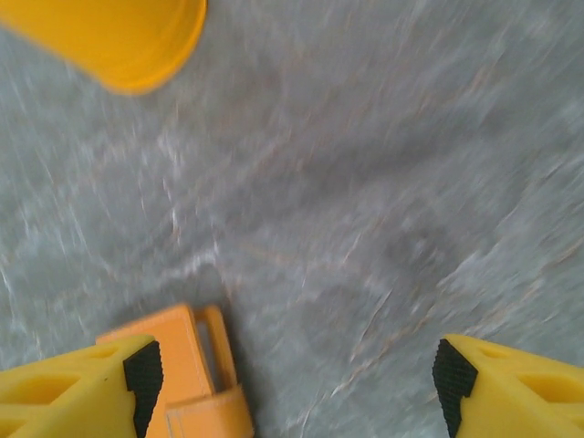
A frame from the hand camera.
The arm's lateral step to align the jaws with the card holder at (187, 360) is 4.9 centimetres to the left.
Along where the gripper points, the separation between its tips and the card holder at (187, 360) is 4.5 centimetres.
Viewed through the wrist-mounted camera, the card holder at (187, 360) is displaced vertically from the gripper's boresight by 5.5 centimetres down.
